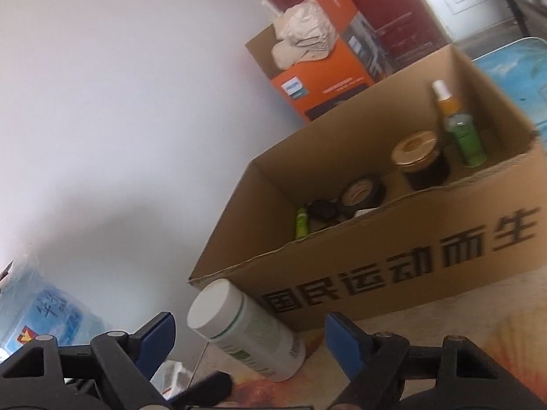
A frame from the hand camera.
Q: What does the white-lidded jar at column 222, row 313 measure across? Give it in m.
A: ~0.048 m
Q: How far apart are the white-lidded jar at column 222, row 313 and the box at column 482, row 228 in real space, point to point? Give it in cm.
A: ~19.1 cm
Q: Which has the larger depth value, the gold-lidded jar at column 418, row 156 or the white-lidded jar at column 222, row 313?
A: the gold-lidded jar
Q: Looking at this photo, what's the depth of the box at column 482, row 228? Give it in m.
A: ~0.163 m
